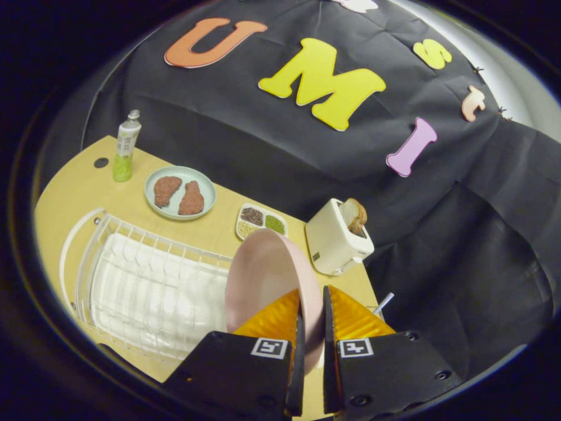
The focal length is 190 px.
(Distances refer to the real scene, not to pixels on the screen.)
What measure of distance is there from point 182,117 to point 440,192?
4.054 ft

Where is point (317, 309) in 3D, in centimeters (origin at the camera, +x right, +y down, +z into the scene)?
(2.1, 7.4, 10.5)

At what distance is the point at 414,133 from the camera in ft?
1.83

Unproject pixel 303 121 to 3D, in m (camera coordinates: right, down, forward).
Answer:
(0.063, -0.338, 0.558)

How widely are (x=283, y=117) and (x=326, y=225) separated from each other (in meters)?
0.42

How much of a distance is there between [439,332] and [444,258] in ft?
1.48

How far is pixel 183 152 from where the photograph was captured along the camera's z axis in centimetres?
58.9

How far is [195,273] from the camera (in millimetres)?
340

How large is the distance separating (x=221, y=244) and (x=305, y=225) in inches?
12.47

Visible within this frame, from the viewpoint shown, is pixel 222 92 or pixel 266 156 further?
pixel 266 156

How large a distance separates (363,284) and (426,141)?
0.73 metres

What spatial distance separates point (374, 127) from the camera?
0.56m

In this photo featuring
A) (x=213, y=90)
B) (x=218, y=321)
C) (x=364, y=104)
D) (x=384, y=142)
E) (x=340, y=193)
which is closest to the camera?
(x=218, y=321)

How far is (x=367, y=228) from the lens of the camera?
0.86 meters

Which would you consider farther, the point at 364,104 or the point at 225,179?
the point at 225,179

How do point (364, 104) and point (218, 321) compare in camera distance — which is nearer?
point (218, 321)

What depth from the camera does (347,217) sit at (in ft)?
1.70

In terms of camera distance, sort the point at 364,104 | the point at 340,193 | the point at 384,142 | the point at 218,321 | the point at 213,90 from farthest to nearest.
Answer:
the point at 340,193 → the point at 384,142 → the point at 364,104 → the point at 213,90 → the point at 218,321

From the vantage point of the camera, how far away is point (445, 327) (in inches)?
16.49

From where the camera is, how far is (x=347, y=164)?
654mm

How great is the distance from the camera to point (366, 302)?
499 mm

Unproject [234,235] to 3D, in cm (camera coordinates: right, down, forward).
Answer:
(-12.5, 7.6, 49.1)

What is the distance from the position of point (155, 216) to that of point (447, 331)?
3.964 feet
